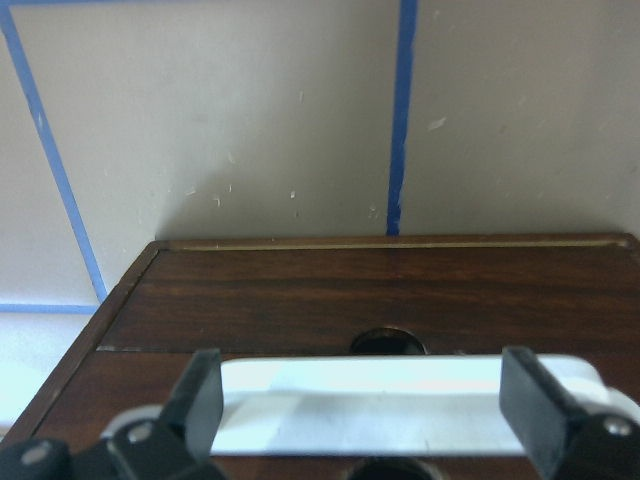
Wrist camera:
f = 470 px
Question: What's the camera depth reading for the spot at pixel 68,176?
Answer: 335 mm.

Question: Can you tell me whether the spot at pixel 170,432 or the spot at pixel 483,24 is closer to the camera?
Answer: The spot at pixel 170,432.

Question: How far away does the spot at pixel 340,72 sit from the point where this was shot?
Answer: 281 mm.

Question: I'm wondering how far the spot at pixel 340,72 is from the spot at pixel 603,206.
Answer: 198 mm.

Question: Estimate the distance that separates the spot at pixel 473,340 and the spot at pixel 123,115.
Answer: 258 mm.

Question: Quick one: depth of the spot at pixel 603,206?
Answer: 315 mm.

